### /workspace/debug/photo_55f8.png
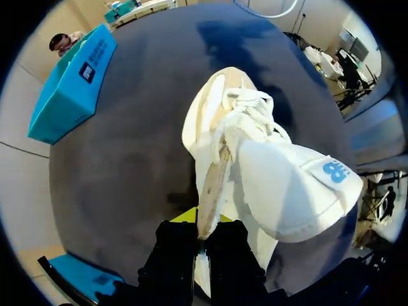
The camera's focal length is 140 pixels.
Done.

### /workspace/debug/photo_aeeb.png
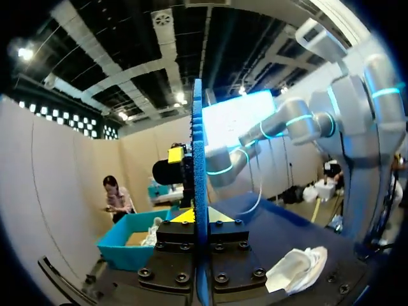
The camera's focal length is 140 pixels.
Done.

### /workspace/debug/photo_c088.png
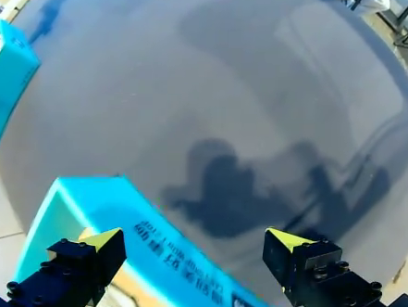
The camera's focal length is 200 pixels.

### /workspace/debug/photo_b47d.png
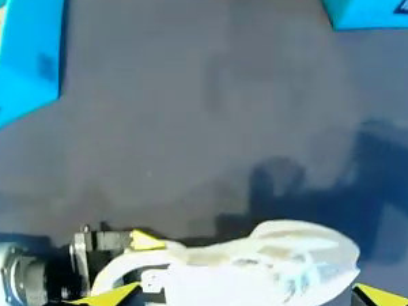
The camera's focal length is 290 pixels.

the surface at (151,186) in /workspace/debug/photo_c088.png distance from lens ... 282 millimeters
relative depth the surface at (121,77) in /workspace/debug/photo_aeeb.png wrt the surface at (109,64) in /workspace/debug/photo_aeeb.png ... 722 millimeters
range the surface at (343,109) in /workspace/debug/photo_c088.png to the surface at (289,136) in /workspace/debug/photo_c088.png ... 125 millimeters
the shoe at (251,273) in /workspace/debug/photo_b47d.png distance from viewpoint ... 238 millimeters
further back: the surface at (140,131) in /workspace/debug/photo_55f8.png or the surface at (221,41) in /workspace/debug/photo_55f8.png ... The surface at (221,41) in /workspace/debug/photo_55f8.png
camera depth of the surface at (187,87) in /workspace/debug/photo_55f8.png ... 237 millimeters
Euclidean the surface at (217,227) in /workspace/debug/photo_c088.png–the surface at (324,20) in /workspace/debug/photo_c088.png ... 461 millimeters
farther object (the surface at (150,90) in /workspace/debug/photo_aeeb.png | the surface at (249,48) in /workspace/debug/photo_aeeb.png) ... The surface at (150,90) in /workspace/debug/photo_aeeb.png
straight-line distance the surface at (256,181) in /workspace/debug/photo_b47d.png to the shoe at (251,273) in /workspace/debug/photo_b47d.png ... 124 millimeters
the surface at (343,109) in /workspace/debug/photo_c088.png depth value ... 268 millimeters
